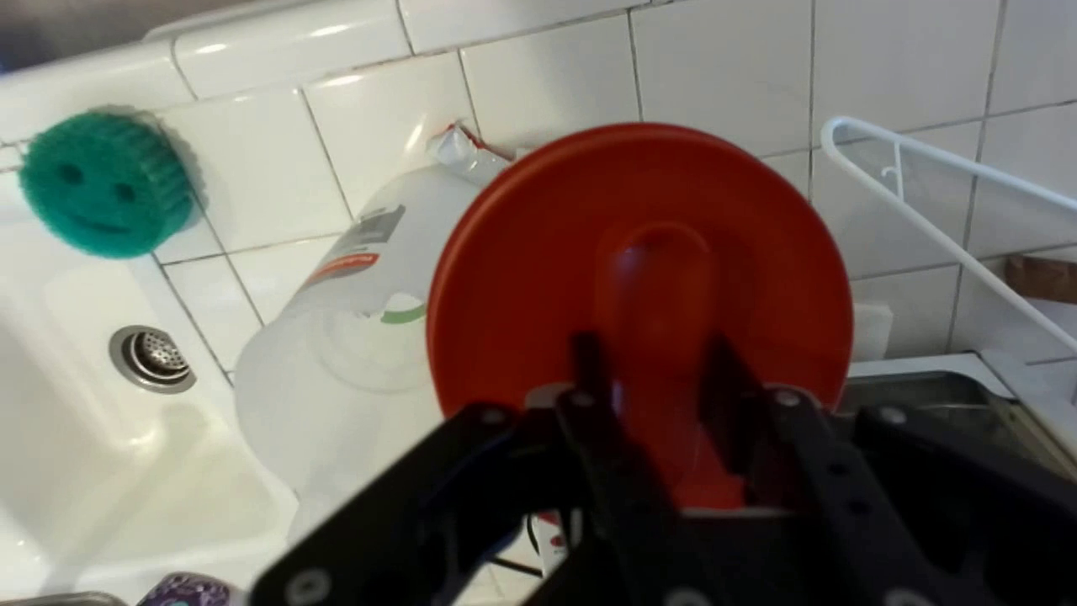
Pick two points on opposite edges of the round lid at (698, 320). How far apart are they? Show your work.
Actual size ~ 11.1 cm
Endpoints: (454, 229), (845, 376)
Size in pixels = sqrt((845 - 454)**2 + (376 - 229)**2) = 418 px
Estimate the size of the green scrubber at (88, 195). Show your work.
Actual size ~ 10.2 cm
Endpoints: (43, 222), (173, 147)
Size in pixels = sqrt((173 - 43)**2 + (222 - 147)**2) = 150 px
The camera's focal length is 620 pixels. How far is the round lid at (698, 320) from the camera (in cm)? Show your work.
Depth = focal length * actual size / size in pixels = 620 * 11.1 / 418 = 16.5 cm
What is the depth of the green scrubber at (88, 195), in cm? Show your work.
Depth = focal length * actual size / size in pixels = 620 * 10.2 / 150 = 42.2 cm
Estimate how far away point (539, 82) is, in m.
0.409
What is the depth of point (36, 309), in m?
0.773
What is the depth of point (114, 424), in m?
0.875
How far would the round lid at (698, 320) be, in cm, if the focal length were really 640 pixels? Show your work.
Depth = focal length * actual size / size in pixels = 640 * 11.1 / 418 = 17.0 cm
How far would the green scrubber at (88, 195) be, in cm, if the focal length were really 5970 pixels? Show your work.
Depth = focal length * actual size / size in pixels = 5970 * 10.2 / 150 = 406.0 cm
